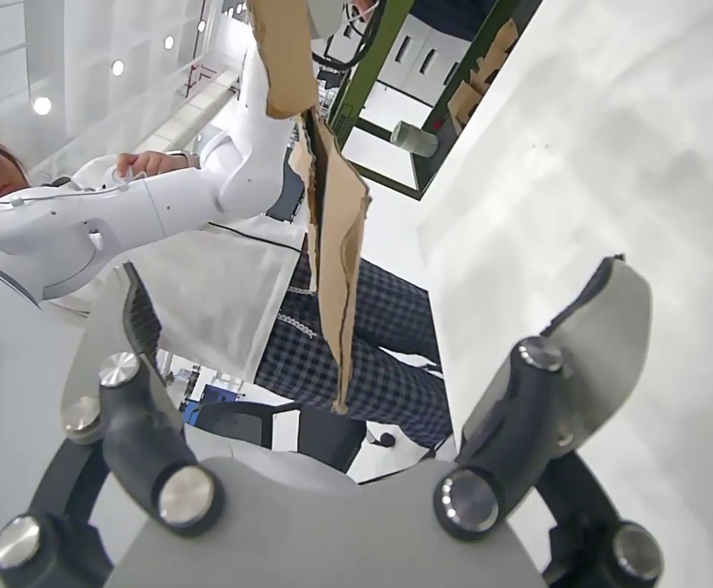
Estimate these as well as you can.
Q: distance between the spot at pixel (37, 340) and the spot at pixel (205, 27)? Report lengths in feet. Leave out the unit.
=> 23.3
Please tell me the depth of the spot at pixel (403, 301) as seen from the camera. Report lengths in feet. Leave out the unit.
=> 2.9
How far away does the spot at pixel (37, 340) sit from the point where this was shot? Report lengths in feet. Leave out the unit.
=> 1.1
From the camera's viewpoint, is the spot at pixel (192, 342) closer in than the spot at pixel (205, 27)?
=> Yes.
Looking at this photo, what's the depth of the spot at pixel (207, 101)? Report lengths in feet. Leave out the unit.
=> 18.6
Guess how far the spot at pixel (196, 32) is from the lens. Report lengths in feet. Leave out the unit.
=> 17.9
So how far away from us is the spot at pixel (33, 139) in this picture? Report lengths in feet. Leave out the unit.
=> 12.5
